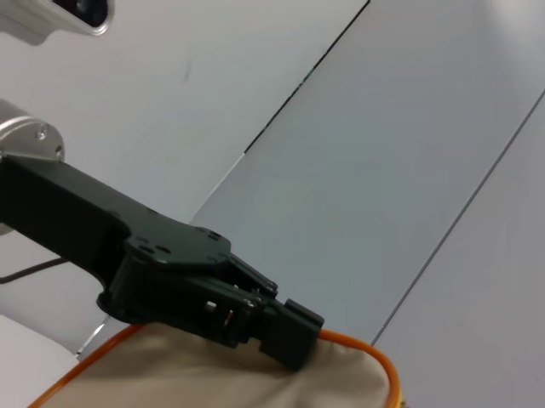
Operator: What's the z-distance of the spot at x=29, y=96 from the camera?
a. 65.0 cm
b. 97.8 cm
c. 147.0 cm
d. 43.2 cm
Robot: a
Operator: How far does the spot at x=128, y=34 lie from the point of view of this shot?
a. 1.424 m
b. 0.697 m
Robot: b
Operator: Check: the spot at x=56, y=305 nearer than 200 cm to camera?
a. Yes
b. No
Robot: a
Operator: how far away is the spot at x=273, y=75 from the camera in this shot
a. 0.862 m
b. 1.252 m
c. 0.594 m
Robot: a
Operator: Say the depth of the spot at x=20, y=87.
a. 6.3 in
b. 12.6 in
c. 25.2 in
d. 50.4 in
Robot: c
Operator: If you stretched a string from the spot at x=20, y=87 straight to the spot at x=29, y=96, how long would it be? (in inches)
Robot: 0.6 in
